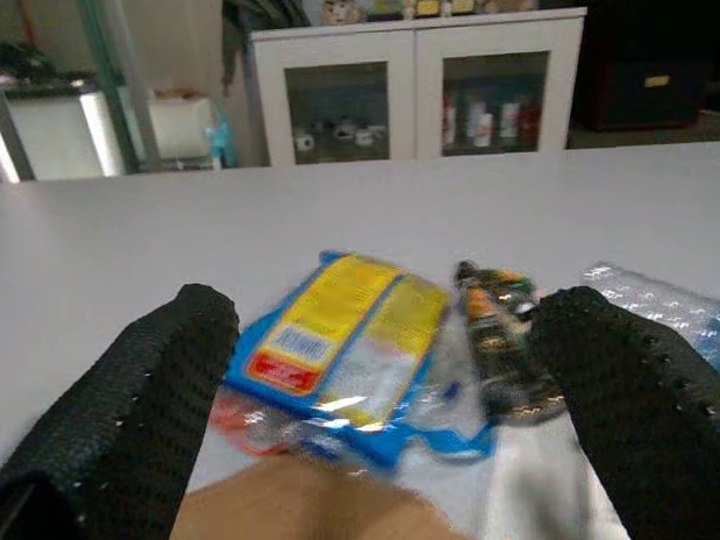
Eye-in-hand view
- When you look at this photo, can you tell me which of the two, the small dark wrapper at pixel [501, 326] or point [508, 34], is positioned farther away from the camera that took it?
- It would be point [508, 34].
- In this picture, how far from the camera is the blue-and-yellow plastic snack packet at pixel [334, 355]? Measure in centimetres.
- It's about 22.5 centimetres away.
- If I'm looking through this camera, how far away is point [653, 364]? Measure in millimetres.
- Maybe 71 millimetres.
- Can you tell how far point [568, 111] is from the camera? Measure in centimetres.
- The camera is 101.6 centimetres from point [568, 111].
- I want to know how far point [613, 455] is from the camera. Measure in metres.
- Point [613, 455] sits about 0.079 metres away.
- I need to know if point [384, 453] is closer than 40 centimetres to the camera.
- yes
